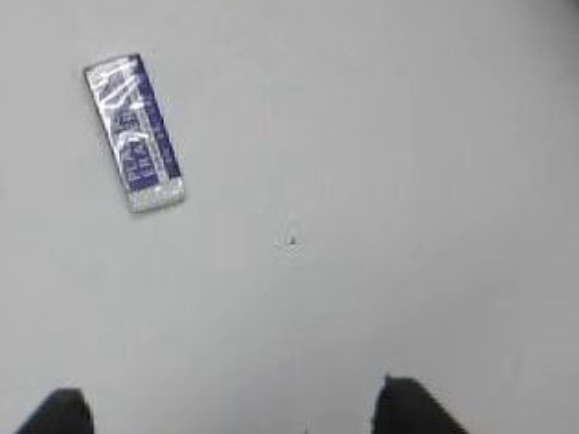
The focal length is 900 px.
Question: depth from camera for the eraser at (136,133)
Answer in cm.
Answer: Seen from the camera, the eraser at (136,133) lies at a depth of 29.1 centimetres.

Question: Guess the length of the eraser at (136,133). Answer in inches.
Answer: End to end, the eraser at (136,133) spans about 2.0 inches.

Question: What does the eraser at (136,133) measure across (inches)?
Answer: To fit around the eraser at (136,133), the fingers should spread 0.8 inches.

